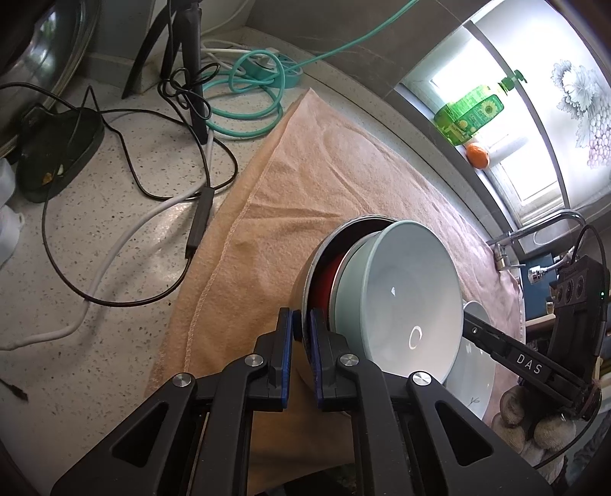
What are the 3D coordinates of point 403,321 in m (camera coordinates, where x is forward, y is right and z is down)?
(0.144, 0.070, 0.046)

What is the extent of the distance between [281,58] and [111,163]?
0.36m

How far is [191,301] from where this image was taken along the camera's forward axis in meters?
0.15

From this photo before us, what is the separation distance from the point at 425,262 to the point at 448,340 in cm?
6.2

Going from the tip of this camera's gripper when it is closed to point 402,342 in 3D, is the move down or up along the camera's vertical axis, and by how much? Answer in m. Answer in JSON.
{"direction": "down", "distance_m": 0.025}

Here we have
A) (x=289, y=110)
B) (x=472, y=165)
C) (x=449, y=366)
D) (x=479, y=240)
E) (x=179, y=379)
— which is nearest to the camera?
(x=179, y=379)

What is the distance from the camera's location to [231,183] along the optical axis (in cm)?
23.0

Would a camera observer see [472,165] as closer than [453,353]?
No

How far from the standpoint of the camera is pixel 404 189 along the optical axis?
322 millimetres

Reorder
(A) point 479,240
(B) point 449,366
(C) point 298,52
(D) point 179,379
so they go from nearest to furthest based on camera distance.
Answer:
(D) point 179,379, (B) point 449,366, (C) point 298,52, (A) point 479,240

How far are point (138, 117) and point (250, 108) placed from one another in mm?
160

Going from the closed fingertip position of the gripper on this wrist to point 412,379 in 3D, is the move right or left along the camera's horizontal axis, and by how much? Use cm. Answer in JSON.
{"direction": "right", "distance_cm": 3.8}

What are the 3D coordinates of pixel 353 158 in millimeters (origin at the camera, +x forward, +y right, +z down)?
(286, 68, -126)

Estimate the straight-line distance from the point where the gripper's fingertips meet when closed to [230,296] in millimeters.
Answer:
60

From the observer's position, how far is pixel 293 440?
145 mm

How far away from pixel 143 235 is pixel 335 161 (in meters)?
0.22

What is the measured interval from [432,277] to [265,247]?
0.13m

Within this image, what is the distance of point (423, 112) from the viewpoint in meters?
0.42

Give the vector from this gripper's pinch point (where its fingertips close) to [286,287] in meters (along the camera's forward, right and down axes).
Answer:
(0.057, -0.012, -0.007)

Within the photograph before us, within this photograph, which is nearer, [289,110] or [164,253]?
[164,253]

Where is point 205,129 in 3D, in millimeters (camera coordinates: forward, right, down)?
(219, -107, -138)

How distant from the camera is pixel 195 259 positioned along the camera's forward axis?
0.511 ft

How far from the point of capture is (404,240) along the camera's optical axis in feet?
0.47

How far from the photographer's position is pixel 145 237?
0.17m

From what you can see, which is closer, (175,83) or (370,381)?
(370,381)

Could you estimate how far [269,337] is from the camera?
96mm

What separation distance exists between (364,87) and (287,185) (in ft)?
1.22
